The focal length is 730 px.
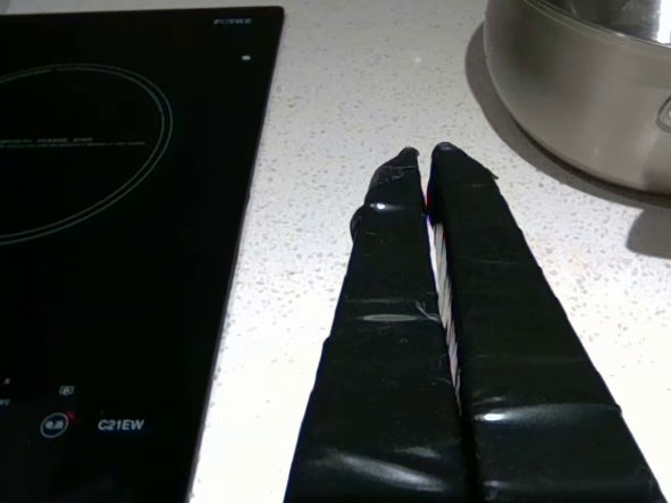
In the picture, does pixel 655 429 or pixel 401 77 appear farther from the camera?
pixel 401 77

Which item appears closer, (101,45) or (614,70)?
(614,70)

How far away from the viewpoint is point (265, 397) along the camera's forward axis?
0.323m

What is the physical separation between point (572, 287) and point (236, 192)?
182 millimetres

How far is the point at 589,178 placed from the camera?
0.385 m

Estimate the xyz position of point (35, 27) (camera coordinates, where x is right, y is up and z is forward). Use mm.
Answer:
(-213, 160, 523)

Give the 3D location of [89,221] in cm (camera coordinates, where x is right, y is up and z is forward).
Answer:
(-13.1, 1.6, 39.7)

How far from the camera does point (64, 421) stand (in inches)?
12.66

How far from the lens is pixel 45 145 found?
0.440 metres

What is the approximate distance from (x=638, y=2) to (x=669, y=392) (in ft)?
0.839

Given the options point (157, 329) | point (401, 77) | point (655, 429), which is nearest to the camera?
point (655, 429)

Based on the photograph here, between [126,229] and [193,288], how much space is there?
0.059 m

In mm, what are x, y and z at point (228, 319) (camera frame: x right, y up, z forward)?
(-50, -31, 351)

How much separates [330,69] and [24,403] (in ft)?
0.857

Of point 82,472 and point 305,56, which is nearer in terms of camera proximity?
point 82,472

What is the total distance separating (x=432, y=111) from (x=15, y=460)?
27.8 centimetres

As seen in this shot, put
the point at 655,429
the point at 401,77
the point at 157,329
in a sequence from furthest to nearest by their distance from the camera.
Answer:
1. the point at 401,77
2. the point at 157,329
3. the point at 655,429

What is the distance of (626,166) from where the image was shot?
13.88 inches

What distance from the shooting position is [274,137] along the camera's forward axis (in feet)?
1.402

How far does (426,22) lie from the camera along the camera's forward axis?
0.484 meters

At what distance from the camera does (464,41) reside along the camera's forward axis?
1.536ft

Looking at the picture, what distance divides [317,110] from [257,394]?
0.618 ft

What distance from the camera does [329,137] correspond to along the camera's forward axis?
0.423 m
